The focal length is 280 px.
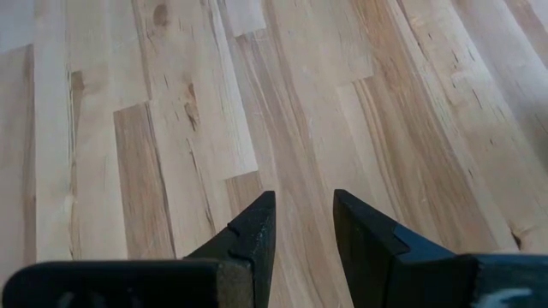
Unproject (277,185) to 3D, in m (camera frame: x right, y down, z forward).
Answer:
(-0.001, 0.027, 0.243)

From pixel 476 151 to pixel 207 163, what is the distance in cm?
23.3

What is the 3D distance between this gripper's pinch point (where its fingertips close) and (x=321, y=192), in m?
0.131

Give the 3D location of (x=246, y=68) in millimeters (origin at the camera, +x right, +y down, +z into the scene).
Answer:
(-33, -86, 278)

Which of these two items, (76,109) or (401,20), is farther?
(76,109)

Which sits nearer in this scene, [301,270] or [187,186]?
[301,270]

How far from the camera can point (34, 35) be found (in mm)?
324

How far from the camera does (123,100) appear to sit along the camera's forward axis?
286mm

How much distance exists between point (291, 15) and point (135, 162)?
0.215 m

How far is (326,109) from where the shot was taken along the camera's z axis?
0.256 metres

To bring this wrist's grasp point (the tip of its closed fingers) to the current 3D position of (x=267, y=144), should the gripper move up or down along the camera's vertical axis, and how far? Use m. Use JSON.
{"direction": "up", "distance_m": 0.028}

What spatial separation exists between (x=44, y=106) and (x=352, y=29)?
1.094 ft

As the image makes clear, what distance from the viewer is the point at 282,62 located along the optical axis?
0.274m

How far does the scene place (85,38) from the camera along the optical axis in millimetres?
313

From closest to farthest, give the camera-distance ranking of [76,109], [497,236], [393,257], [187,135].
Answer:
1. [393,257]
2. [497,236]
3. [187,135]
4. [76,109]

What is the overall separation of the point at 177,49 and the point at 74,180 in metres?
0.168

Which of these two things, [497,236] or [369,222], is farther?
[497,236]

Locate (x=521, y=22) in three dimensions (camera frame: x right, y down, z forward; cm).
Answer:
(22.4, -12.2, 25.4)

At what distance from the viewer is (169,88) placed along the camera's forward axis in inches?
11.11

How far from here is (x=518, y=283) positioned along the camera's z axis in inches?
1.40

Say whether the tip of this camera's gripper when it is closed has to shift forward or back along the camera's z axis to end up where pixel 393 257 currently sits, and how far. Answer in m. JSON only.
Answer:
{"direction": "back", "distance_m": 0.049}

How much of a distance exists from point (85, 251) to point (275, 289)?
17.6 cm

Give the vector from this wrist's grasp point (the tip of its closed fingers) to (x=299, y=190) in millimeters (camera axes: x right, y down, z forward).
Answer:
(7, 12, 131)

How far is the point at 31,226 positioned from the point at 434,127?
1.255 feet

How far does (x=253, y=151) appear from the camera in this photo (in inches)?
10.00

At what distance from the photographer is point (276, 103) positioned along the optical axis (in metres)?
0.263

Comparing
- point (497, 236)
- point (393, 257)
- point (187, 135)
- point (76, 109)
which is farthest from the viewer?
point (76, 109)
